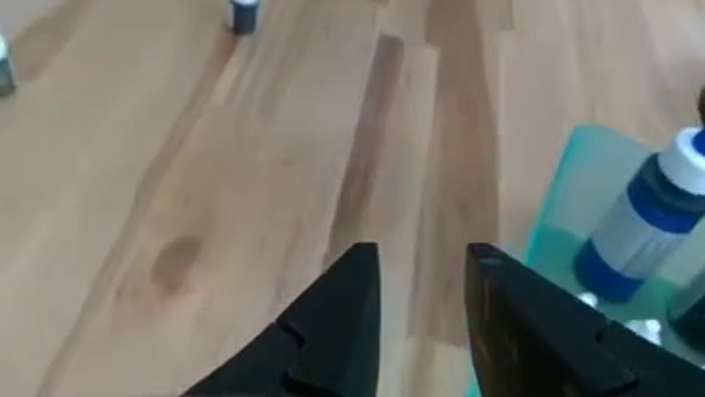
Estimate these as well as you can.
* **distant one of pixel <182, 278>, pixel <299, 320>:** pixel <182, 278>
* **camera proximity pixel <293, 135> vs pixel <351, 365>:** pixel <351, 365>
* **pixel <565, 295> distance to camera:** 8cm
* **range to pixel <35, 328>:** 26cm
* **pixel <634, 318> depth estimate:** 32cm
